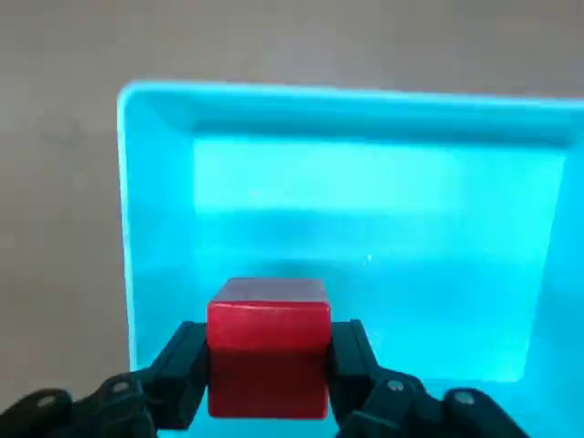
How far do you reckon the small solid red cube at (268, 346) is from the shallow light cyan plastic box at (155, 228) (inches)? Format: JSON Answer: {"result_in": 5.6}
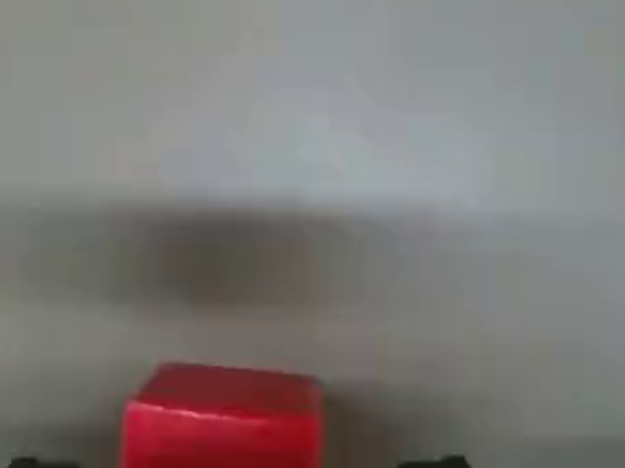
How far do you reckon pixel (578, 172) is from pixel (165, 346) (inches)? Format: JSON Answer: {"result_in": 5.4}
